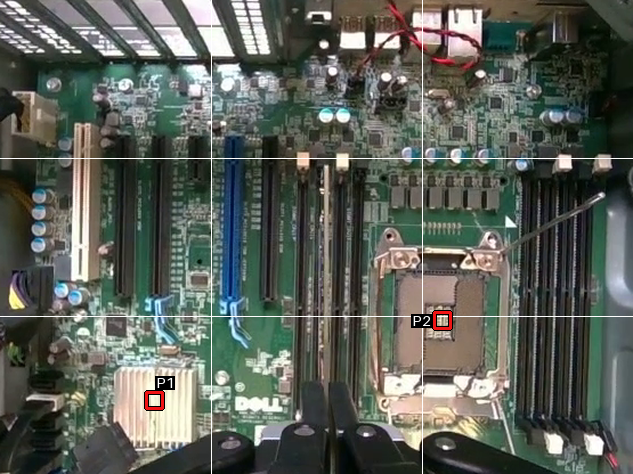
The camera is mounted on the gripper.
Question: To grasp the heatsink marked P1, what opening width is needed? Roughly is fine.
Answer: Roughly 5 centimeters

